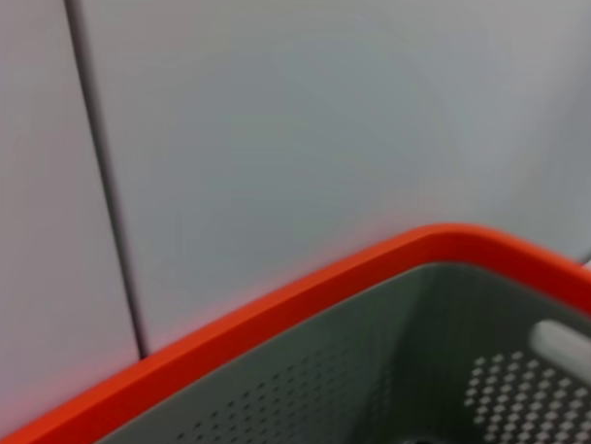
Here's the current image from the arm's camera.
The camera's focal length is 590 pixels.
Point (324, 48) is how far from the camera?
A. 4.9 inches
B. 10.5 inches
B.
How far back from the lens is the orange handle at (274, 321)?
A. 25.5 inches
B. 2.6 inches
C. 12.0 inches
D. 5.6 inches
C.
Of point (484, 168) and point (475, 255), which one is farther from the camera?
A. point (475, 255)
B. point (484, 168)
B.
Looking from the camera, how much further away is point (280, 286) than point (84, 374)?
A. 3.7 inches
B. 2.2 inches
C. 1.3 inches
B.
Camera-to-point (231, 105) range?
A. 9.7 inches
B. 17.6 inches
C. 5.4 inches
A.
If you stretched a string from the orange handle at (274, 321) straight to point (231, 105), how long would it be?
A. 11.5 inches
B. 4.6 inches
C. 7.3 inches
B.
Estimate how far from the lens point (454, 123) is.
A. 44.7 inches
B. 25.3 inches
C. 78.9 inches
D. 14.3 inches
D.
